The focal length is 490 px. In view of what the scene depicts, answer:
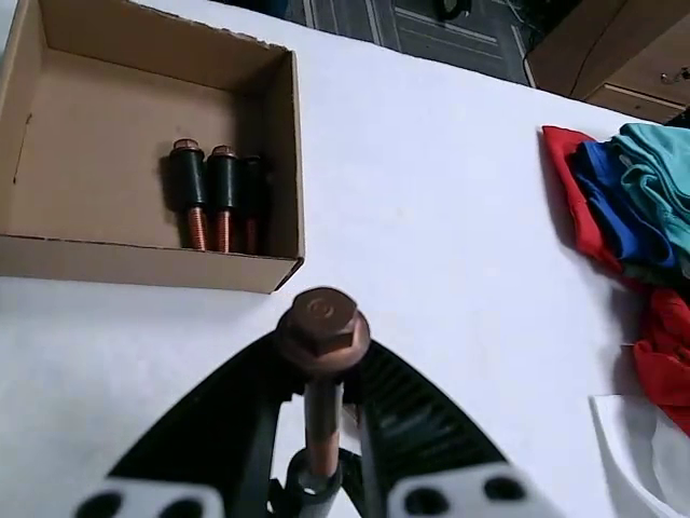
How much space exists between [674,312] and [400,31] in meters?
1.716

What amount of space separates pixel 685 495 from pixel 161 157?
1.482ft

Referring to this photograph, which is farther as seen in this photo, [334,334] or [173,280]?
[173,280]

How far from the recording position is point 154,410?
0.261 metres

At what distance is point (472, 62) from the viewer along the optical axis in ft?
6.504

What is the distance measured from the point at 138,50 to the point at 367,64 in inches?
8.28

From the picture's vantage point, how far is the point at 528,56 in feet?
7.309

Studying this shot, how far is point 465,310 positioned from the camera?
0.381 meters

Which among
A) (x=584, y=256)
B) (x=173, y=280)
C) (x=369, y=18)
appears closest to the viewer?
(x=173, y=280)

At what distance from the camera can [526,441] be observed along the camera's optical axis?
35.2 cm

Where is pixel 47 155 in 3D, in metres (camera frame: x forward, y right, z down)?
(0.292, -0.177, -0.063)

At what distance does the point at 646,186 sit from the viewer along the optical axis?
0.442 metres

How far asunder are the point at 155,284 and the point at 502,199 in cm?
31.9

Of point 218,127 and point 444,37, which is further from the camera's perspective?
point 444,37

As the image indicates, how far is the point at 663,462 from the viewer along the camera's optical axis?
378 mm

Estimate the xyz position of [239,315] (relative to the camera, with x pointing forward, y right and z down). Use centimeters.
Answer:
(30.2, -6.5, 3.4)

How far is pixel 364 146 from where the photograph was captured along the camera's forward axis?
41.1cm
